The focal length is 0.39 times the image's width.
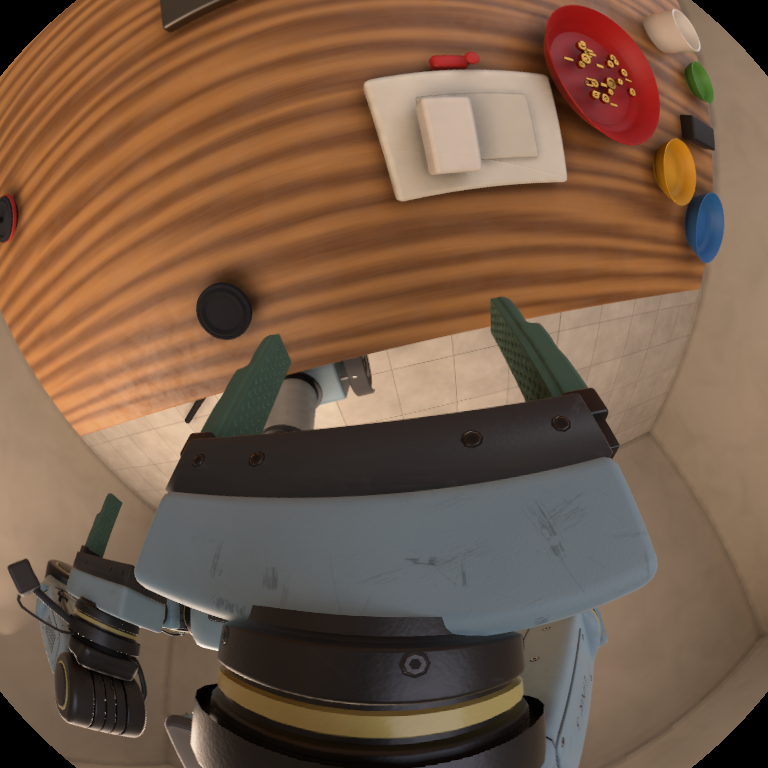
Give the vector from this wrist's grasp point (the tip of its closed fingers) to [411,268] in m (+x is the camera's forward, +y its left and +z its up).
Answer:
(0.266, -0.041, 0.144)

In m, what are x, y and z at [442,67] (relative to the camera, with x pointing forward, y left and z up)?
(0.216, -0.075, 0.403)

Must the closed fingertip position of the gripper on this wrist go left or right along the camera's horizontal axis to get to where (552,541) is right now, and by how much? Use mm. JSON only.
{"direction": "right", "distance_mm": 27}

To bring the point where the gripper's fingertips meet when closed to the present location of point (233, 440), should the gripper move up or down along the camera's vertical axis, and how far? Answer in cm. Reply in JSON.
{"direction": "down", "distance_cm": 4.3}

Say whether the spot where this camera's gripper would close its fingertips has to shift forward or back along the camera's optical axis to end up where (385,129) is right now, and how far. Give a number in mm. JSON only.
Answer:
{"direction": "forward", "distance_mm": 118}

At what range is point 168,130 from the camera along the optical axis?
22.7 centimetres

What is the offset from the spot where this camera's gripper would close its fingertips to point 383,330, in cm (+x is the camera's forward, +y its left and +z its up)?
(32.4, 0.1, 5.9)

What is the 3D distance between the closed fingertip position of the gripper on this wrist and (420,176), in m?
0.288

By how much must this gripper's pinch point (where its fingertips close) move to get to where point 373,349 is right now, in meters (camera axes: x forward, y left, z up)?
(0.344, 0.018, 0.030)

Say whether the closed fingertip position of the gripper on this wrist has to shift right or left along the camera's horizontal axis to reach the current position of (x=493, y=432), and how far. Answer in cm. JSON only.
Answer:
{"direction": "right", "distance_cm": 2.3}

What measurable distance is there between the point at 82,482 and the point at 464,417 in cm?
290.5

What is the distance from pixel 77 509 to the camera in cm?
126.6

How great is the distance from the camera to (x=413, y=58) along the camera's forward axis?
0.219m

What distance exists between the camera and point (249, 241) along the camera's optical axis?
1.182 feet

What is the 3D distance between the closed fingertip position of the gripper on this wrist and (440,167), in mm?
256

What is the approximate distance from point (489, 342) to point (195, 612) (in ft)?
5.041

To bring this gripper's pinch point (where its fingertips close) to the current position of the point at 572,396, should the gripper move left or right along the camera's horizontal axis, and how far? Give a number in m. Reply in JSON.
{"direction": "right", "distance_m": 0.045}

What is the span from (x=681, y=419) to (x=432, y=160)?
320.7cm

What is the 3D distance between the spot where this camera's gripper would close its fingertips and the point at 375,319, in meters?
0.320

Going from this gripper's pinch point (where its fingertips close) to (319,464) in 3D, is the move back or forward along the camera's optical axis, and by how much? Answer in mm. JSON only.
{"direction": "back", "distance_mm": 88}
